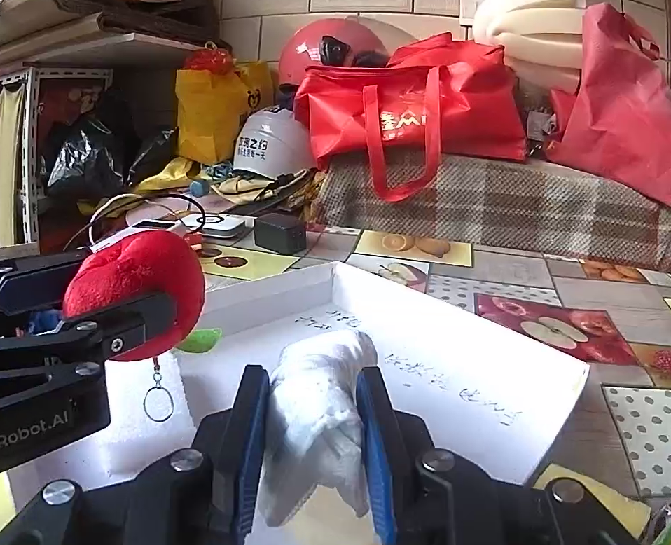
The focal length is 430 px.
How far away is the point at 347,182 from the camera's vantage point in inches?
30.30

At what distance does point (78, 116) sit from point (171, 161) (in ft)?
1.060

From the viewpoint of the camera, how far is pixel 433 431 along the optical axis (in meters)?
0.249

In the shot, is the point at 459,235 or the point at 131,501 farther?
the point at 459,235

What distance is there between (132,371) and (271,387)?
0.176m

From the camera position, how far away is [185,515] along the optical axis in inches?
2.49

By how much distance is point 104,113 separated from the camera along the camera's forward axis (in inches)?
38.11

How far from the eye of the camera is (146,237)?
0.180 metres

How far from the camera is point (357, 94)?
72.2 centimetres

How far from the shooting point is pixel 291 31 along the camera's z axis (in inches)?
40.39

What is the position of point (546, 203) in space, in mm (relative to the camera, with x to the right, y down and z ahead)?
(355, -114, 658)

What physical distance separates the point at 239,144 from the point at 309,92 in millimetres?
229

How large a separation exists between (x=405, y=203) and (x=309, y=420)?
0.682m

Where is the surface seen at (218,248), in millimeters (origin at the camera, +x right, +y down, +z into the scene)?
(-155, -32, 562)

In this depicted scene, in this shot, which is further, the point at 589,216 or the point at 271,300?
the point at 589,216

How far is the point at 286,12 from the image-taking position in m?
1.013

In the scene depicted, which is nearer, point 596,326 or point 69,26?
point 596,326
